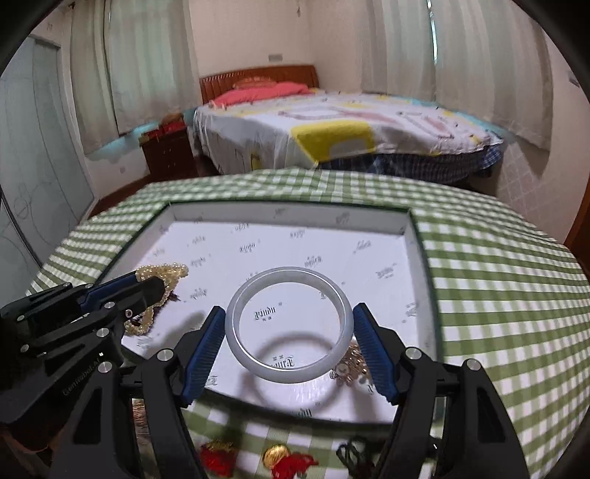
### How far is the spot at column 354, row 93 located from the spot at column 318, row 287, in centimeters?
Just about 240.4 centimeters.

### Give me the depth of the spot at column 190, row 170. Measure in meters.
Maybe 1.926 meters.

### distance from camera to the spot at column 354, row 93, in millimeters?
Somewhere near 1779 millimeters.

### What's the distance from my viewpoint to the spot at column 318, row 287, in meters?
Somewhere near 0.130 meters.

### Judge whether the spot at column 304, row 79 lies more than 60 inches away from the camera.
yes

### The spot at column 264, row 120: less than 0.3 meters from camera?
no

